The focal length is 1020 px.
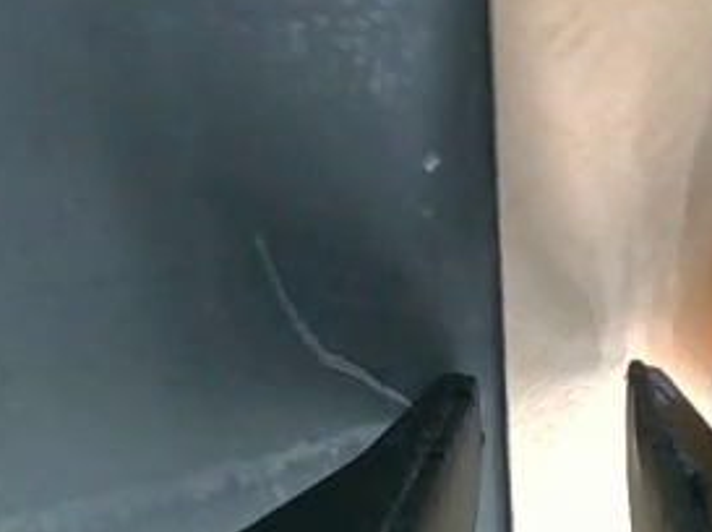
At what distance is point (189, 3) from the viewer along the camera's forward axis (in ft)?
0.36

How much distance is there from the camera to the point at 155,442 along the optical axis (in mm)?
134

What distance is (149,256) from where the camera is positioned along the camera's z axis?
12.2 centimetres

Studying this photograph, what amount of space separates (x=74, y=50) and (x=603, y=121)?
68 millimetres

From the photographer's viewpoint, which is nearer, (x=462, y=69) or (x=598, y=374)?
(x=462, y=69)

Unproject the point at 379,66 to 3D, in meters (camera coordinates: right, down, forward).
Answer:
(0.003, -0.023, 0.121)

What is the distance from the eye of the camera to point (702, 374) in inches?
6.79

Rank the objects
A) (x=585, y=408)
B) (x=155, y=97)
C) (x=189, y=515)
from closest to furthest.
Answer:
(x=155, y=97)
(x=189, y=515)
(x=585, y=408)

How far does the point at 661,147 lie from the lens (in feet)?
0.47

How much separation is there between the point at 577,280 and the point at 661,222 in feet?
0.05

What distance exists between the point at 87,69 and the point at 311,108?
2.5 centimetres

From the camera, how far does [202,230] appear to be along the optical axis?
12.3 centimetres

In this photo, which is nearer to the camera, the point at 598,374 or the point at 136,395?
the point at 136,395

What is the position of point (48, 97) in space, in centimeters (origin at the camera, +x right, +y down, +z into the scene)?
(-3.0, -1.7, 10.9)

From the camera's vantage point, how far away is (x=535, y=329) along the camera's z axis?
0.15 m

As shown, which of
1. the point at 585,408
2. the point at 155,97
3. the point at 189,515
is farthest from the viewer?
the point at 585,408

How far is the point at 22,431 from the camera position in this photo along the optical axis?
12.6 centimetres

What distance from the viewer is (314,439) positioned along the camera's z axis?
144mm

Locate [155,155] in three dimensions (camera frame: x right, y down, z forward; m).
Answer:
(-0.021, -0.012, 0.116)

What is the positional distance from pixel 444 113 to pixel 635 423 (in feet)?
0.15

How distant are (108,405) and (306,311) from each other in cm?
2.6

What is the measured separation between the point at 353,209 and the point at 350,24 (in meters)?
0.02

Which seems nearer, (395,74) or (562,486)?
(395,74)
